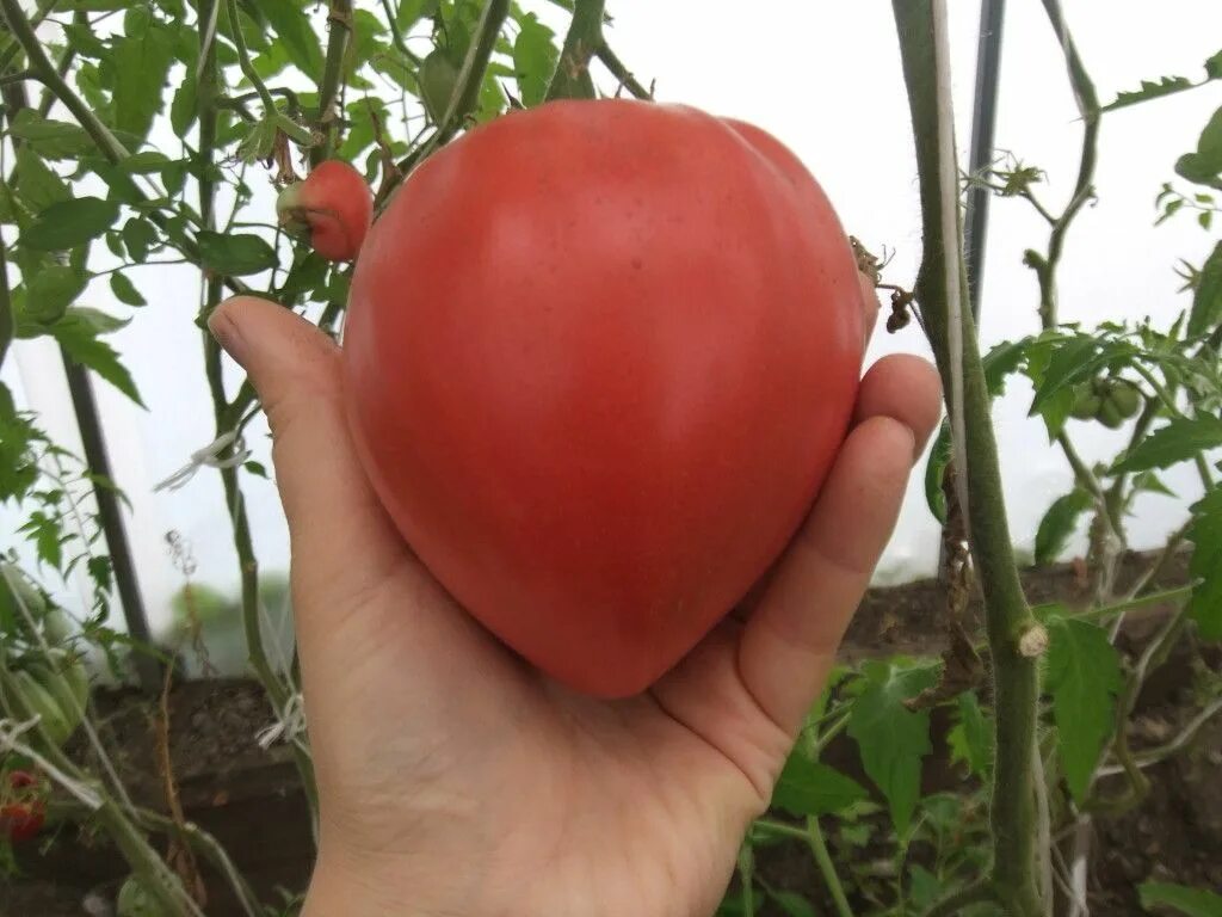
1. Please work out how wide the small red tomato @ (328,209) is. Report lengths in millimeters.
28
